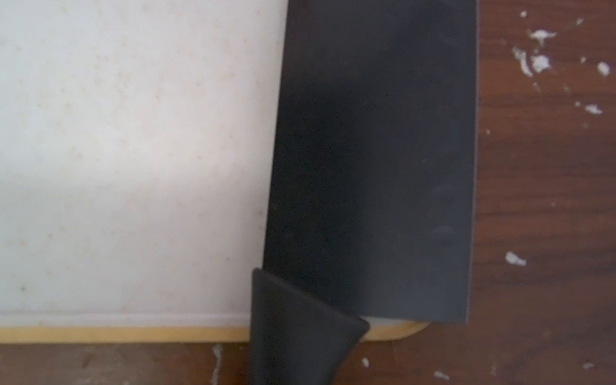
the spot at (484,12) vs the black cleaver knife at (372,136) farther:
spot at (484,12)
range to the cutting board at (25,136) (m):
0.093
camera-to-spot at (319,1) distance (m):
0.116
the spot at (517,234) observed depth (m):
0.121
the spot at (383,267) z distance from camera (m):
0.105
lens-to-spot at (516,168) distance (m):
0.125
